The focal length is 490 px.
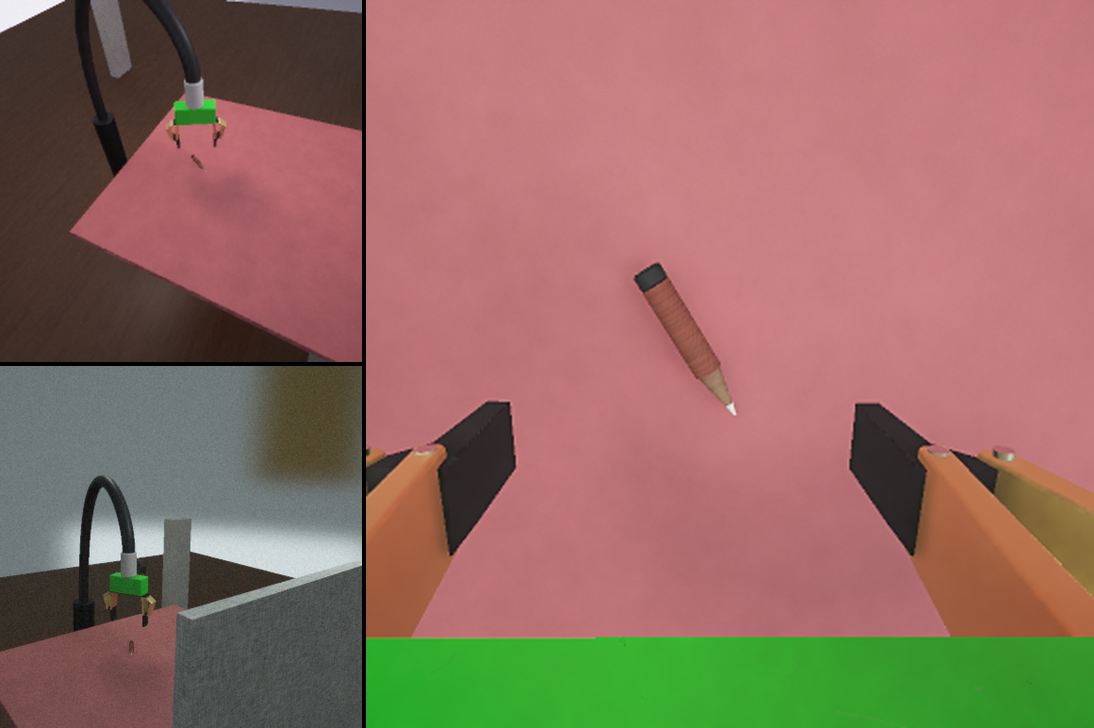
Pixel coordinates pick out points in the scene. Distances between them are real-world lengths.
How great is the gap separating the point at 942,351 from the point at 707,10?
19.4 cm

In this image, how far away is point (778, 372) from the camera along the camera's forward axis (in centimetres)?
25.7

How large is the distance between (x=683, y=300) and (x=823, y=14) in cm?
13.6

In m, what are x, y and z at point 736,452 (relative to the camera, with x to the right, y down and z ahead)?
(0.003, 0.047, 0.267)

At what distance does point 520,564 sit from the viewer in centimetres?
27.1

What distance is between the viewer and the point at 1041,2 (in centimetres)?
22.5

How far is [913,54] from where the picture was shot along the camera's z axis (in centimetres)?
22.4

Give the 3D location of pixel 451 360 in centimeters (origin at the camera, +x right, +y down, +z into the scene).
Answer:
(-13.9, -0.1, 23.7)

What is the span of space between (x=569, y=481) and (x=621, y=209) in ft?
0.475

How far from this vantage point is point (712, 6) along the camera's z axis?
20.9cm

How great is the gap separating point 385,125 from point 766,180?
0.171 metres

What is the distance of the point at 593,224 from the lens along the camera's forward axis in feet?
0.745

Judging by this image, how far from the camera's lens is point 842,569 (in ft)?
0.965

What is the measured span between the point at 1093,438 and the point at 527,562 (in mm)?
319

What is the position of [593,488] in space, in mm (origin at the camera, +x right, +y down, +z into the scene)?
(-75, 68, 263)

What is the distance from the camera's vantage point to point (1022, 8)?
224mm

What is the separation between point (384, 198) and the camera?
0.700 feet
